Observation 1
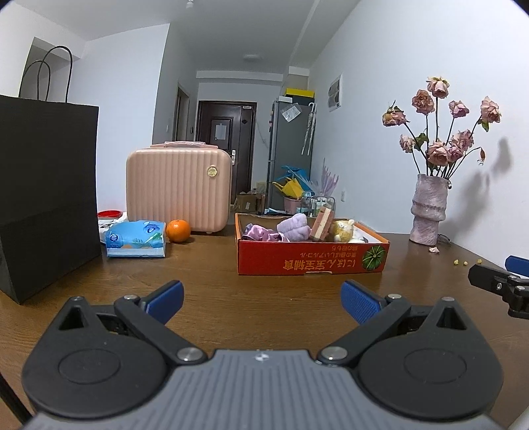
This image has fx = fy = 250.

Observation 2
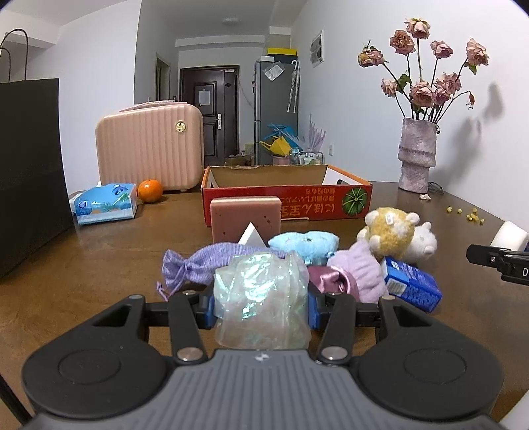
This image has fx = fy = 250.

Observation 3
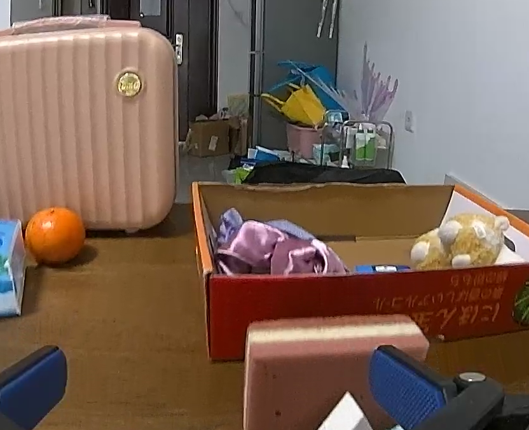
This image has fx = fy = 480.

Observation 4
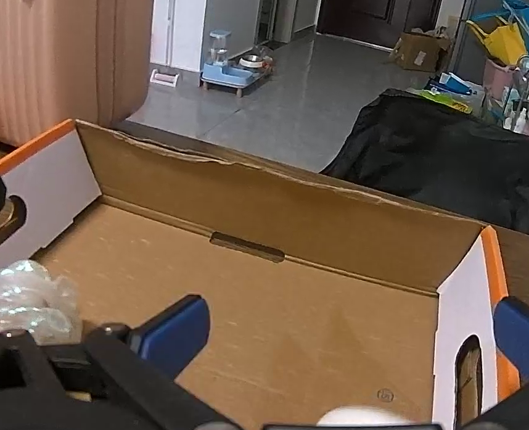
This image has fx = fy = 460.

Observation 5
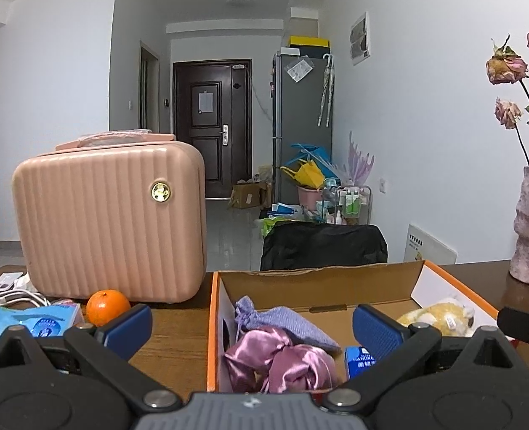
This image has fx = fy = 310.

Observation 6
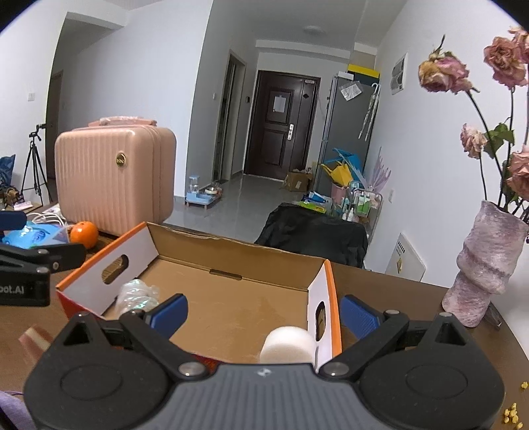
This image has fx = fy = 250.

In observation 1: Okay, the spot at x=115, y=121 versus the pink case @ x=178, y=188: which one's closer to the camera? the pink case @ x=178, y=188
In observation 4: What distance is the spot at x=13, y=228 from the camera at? 287 millimeters
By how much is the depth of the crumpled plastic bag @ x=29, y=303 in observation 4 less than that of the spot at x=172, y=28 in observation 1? 2059 millimeters
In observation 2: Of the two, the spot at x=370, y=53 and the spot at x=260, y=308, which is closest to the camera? the spot at x=260, y=308
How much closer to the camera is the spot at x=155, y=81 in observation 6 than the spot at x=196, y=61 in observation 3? 2370 millimeters
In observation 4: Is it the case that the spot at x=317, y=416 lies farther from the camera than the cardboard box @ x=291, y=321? no
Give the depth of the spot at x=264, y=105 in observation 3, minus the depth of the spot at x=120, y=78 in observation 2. 939 millimeters
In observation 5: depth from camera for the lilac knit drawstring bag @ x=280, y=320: 313 millimeters
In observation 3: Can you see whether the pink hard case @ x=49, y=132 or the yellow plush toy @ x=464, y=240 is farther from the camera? the pink hard case
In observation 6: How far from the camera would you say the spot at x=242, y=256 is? 400 millimeters
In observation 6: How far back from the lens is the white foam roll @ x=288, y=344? 227 millimeters
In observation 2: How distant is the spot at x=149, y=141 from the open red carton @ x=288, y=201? 397 millimeters
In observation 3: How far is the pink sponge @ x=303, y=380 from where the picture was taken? 238 millimeters
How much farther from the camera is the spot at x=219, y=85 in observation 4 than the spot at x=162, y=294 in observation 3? 2408 millimeters
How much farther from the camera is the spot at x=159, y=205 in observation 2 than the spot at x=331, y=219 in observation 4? 227 millimeters
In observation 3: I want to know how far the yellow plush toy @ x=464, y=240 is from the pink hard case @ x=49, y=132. 427 millimeters
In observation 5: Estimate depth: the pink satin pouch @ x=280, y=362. 224 millimeters
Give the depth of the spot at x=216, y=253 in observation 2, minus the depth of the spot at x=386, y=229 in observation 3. -312 millimeters
